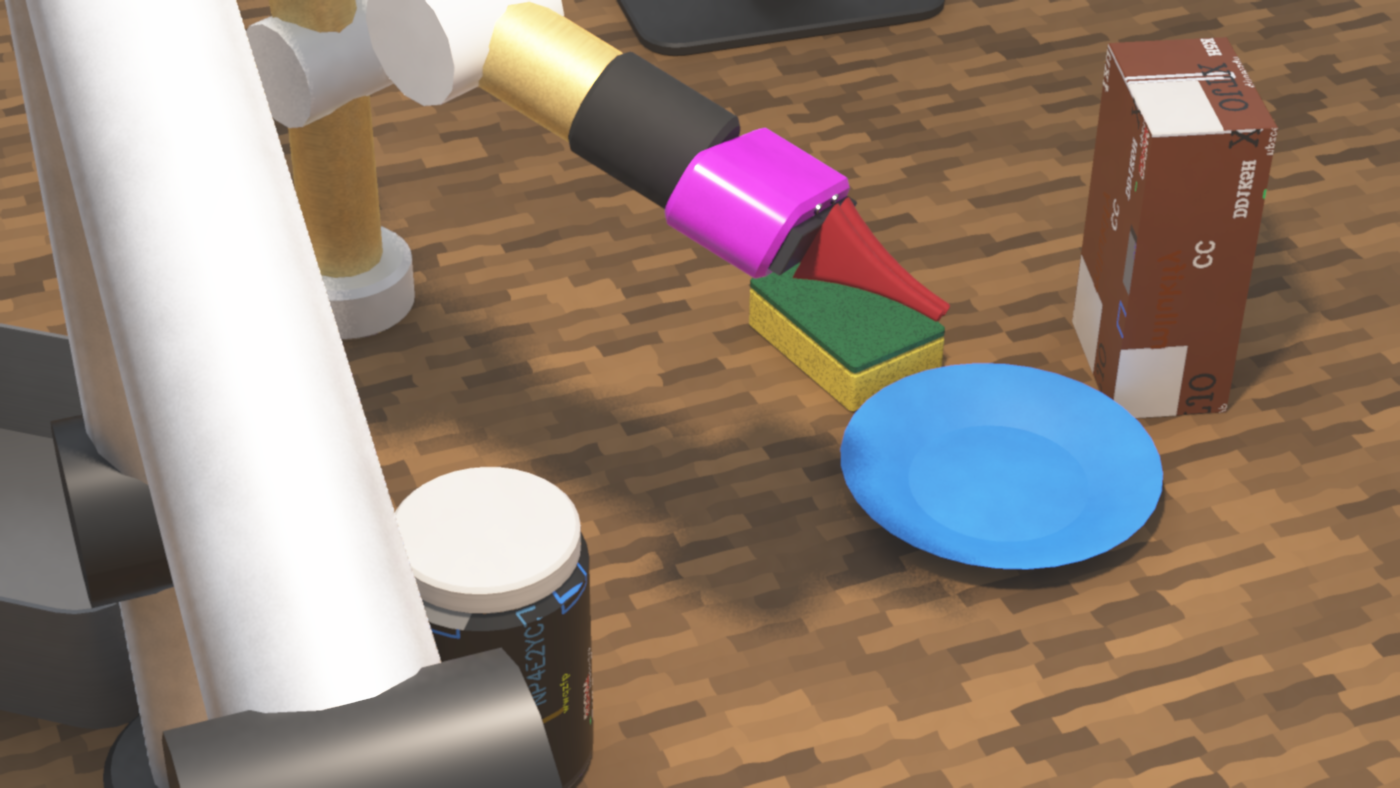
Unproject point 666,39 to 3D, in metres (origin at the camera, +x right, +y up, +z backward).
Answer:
(-0.023, 0.238, -1.648)

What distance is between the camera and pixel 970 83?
5.335ft

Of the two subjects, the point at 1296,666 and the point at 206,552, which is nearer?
the point at 206,552

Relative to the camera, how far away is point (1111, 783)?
113.5 centimetres

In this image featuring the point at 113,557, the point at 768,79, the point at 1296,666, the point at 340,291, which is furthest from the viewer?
the point at 768,79

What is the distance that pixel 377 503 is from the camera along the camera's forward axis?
623 millimetres

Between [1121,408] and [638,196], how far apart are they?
35.2 centimetres

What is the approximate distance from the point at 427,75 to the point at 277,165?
0.398 metres

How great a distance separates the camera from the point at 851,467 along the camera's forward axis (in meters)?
1.285

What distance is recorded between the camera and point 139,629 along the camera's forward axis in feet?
3.325

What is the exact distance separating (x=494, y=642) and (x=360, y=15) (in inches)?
16.37

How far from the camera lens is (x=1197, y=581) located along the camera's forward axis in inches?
48.98

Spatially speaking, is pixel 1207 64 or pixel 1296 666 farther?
pixel 1207 64

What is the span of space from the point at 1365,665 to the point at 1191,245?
0.772ft

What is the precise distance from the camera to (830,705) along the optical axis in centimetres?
117.2

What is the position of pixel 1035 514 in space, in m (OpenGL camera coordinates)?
(0.175, -0.063, -1.277)

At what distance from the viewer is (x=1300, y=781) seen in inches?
44.76
